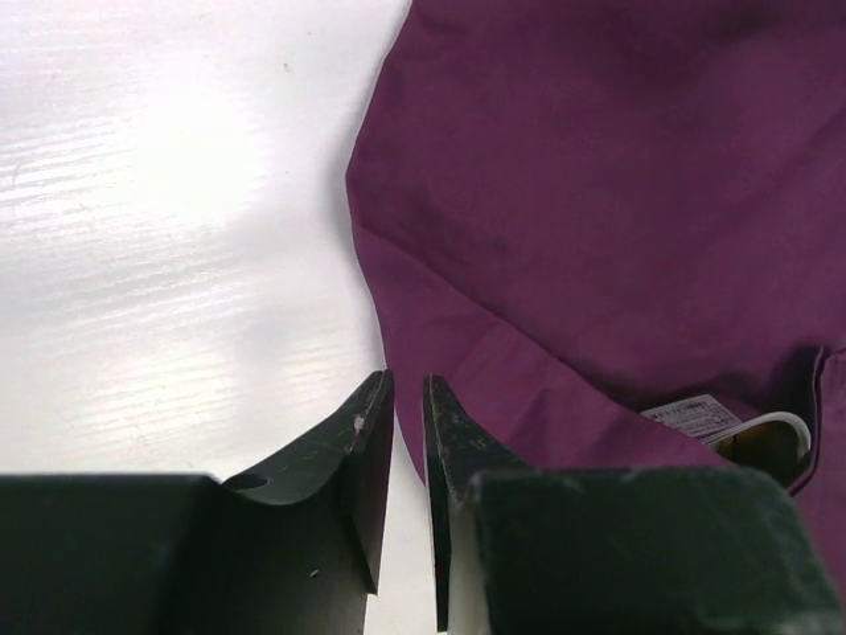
How much reach is still needed along the approach axis to get level with the purple cloth seen at 598,188? Report lengths in mm. The along-axis distance from the fingertips to the purple cloth seen at 598,188 works out to 111 millimetres.
Is the white label seen at 697,417 less than 460 millimetres from the gripper's fingertips? Yes.
Is the purple cloth seen at 598,188 to the gripper's left or to its right? The lateral correction needed for the purple cloth seen at 598,188 is to the right.
